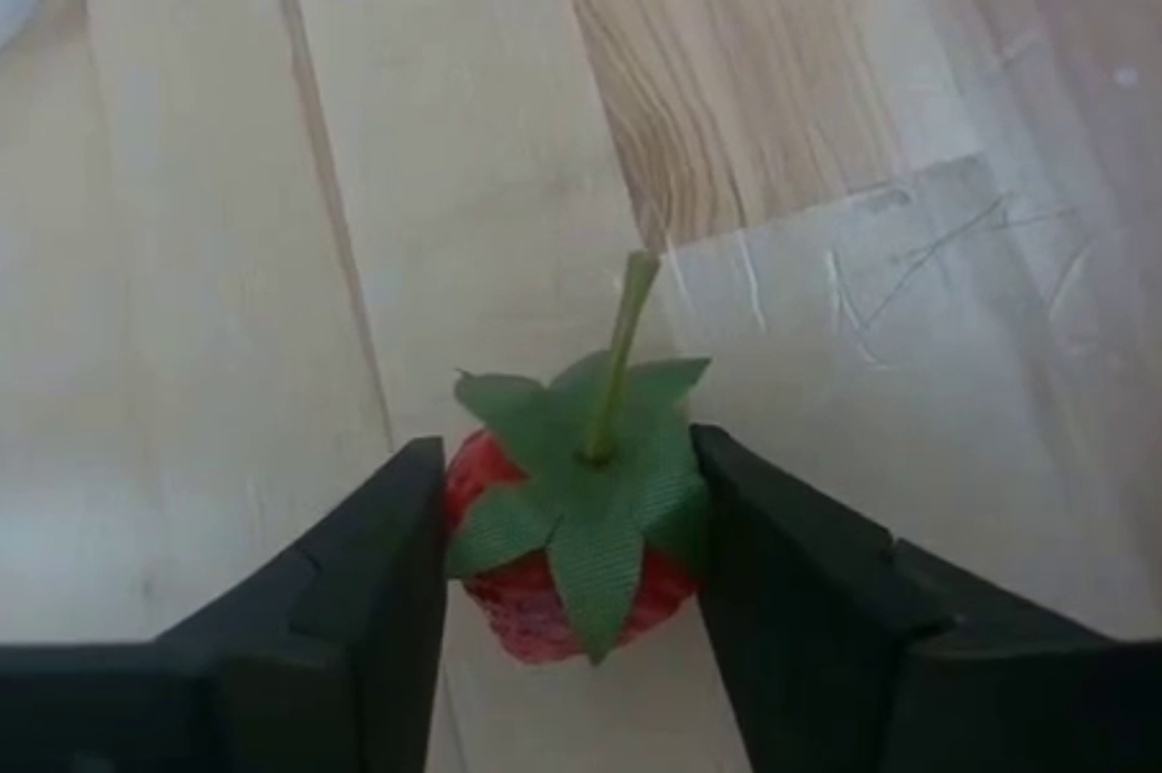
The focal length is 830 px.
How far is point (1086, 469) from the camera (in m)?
0.097
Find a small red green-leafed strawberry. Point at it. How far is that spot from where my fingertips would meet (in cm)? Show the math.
Where the fingertips would meet: pixel (569, 466), depth ≈ 10.9 cm
Small red green-leafed strawberry: pixel (577, 502), depth ≈ 8.7 cm
Ahead = object depth - fingertip depth = 8.7 - 10.9 = -2.2 cm
Right of the fingertips ≈ -0.1 cm
Down from the fingertips ≈ 0.0 cm
Total distance = √(ahead² + right² + down²) = √((-2.2)² + (-0.1)² + 0.0²) = 2.2 cm
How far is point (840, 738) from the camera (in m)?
0.067
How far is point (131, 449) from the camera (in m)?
0.142
